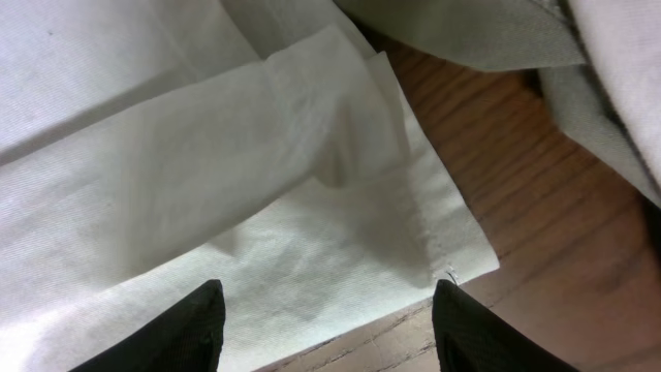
(1) to reach the white garment seen at <283, 132> do the jaws go right?
[a] No [b] Yes
Solution: [a] No
(2) Guess how far the white garment seen at <283, 132> is from the lens.
[a] 225 mm [b] 104 mm
Solution: [b] 104 mm
(3) how about the white garment seen at <283, 132>, up or down from the tool axis in the gripper cam?
[a] up [b] down
Solution: [a] up
